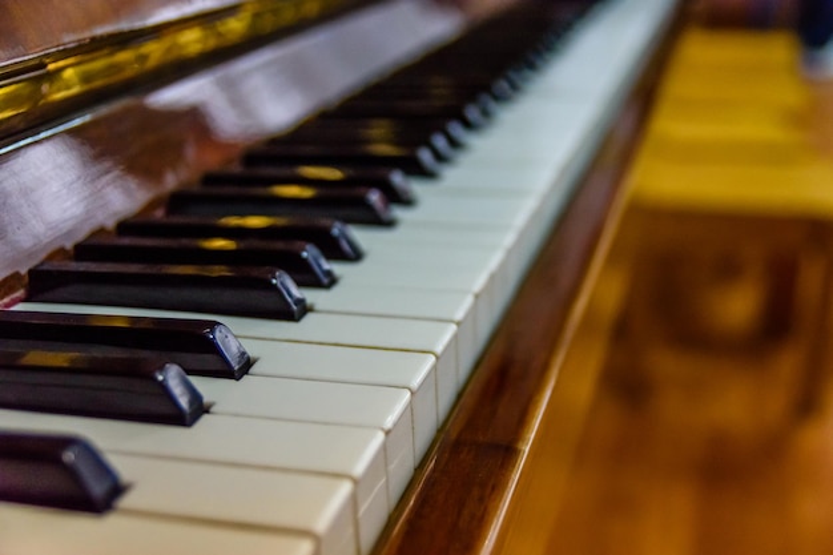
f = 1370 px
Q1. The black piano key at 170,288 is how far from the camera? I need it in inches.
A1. The camera is 17.8 in from the black piano key at 170,288.

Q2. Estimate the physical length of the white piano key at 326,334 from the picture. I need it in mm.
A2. That's around 141 mm.

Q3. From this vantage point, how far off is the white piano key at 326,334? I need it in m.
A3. That's 0.436 m.

